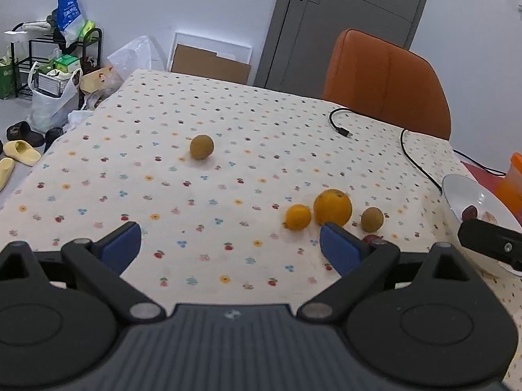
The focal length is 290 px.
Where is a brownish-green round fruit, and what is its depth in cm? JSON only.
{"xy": [200, 149], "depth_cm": 31.1}
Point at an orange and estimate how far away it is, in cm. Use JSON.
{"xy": [332, 206], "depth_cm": 26.0}
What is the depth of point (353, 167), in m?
0.376
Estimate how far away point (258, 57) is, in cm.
166.5
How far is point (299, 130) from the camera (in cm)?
43.3
